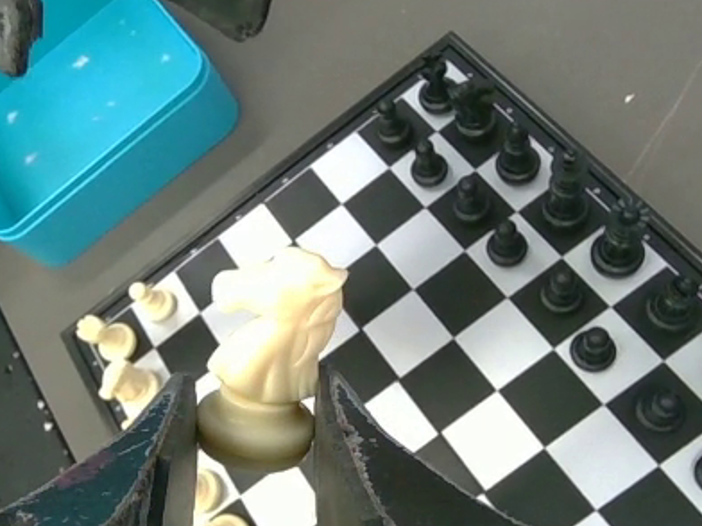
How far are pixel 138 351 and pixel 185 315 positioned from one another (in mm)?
37

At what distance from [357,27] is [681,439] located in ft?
1.078

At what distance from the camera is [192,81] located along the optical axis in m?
0.438

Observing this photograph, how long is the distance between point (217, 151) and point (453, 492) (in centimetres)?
42.6

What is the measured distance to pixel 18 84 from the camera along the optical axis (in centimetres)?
55.6

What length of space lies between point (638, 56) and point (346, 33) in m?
0.187

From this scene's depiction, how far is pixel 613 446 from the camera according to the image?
342 mm

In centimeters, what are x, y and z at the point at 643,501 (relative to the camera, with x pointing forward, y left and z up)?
(33.0, -13.3, -11.0)

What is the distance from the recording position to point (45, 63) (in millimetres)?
557

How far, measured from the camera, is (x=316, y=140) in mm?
445

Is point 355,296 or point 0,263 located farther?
point 0,263

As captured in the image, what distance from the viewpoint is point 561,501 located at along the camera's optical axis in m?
0.337

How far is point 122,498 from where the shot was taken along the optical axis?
7.9 centimetres

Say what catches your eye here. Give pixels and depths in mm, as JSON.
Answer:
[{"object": "knight", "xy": [274, 339], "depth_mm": 128}, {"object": "board", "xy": [511, 344], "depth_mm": 370}]

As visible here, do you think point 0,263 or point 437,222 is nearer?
point 437,222

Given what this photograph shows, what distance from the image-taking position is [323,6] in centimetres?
51.1

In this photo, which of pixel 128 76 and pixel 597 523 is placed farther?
pixel 128 76

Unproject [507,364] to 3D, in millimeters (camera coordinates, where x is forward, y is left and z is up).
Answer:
(367, -79, -52)
